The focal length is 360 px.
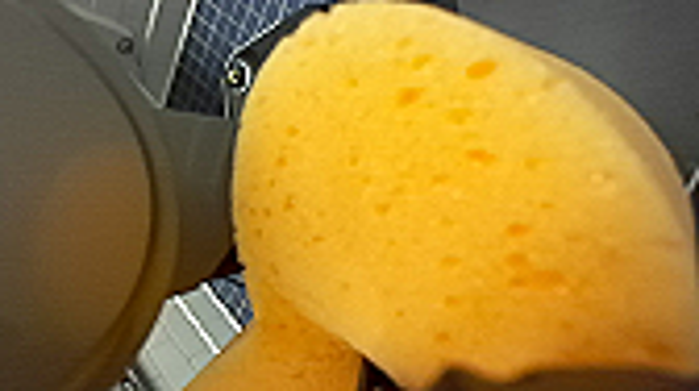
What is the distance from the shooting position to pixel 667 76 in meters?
0.322

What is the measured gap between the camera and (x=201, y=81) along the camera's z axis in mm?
1108

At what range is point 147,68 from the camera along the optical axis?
3.626 feet

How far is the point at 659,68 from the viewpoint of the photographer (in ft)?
1.064

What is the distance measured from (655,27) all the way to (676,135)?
0.099 meters

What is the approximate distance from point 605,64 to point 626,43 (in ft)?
0.073

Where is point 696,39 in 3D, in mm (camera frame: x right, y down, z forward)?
(308, -137, 310)

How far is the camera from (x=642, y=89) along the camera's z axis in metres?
0.332

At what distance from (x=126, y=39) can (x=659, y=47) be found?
1120 millimetres

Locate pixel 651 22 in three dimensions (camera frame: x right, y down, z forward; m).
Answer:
(0.281, -0.159, 0.324)

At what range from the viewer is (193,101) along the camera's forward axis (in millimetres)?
1143

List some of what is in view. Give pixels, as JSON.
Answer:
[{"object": "sponge", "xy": [447, 189]}]

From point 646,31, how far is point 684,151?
11.4cm

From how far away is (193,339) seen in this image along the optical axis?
1088mm

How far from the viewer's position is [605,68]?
0.345 meters
